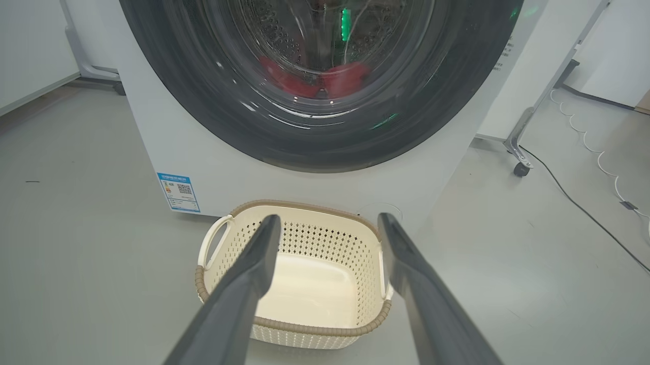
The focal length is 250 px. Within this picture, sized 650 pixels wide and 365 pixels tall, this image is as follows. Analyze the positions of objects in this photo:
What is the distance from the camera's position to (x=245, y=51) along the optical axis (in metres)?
0.351

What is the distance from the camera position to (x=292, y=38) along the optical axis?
0.378 meters

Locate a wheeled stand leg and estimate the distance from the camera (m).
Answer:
[520, 167], 0.912 m

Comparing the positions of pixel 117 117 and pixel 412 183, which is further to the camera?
pixel 117 117

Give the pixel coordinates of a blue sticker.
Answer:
(177, 191)

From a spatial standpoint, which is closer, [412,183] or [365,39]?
[365,39]

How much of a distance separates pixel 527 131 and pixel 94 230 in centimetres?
174.6

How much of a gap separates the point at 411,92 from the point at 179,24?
30.6 centimetres

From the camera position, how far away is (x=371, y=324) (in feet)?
1.027

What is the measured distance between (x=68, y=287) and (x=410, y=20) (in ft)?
2.217

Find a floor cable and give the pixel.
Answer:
[583, 207]

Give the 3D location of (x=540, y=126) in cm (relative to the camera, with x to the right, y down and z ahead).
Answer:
(119.3, -27.4, 134.0)

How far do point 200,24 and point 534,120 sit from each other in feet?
5.762

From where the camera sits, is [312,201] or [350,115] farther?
[312,201]

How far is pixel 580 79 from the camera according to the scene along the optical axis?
206.7 centimetres

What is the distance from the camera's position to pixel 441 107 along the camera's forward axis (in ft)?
1.067

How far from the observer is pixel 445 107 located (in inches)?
12.79

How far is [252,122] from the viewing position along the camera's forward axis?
0.356 m

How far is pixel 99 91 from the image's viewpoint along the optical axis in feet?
2.874

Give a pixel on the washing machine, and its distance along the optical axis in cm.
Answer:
[228, 167], 44.2 cm

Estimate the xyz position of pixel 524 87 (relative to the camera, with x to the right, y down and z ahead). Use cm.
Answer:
(71.7, -31.8, 86.7)
